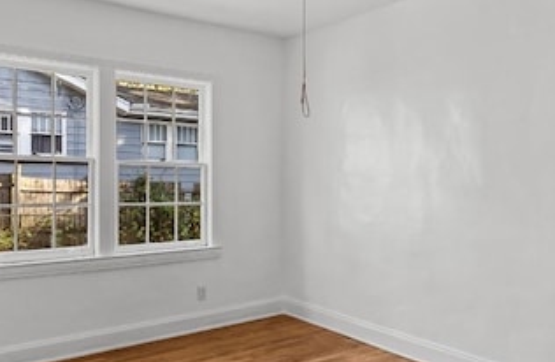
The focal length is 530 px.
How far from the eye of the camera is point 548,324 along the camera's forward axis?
10.6 feet

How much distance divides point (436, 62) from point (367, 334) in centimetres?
220

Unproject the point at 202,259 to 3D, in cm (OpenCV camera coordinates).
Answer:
(-68, 70, 466)

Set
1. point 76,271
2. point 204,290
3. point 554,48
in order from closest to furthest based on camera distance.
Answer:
point 554,48, point 76,271, point 204,290

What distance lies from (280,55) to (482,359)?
3258mm

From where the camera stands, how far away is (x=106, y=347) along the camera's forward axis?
13.2 feet

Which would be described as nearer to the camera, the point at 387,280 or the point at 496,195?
the point at 496,195

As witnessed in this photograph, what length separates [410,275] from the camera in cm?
407

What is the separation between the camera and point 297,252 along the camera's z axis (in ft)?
16.7

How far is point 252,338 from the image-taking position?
4.41 m

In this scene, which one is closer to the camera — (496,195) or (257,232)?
(496,195)

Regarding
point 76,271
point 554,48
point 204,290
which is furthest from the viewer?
point 204,290

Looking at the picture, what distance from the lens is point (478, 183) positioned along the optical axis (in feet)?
11.9

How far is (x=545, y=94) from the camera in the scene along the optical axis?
3279mm

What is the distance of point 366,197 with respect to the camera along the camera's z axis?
444 cm

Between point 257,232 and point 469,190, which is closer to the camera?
point 469,190

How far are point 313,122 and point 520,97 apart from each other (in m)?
1.96

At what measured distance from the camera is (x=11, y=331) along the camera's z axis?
142 inches

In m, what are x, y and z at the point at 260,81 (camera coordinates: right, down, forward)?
(-0.17, -0.95, 5.11)

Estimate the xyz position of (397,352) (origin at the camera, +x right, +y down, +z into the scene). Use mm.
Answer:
(922, 1328, 4075)

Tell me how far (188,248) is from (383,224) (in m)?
1.70

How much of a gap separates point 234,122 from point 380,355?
2.40 metres

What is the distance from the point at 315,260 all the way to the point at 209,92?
183 centimetres
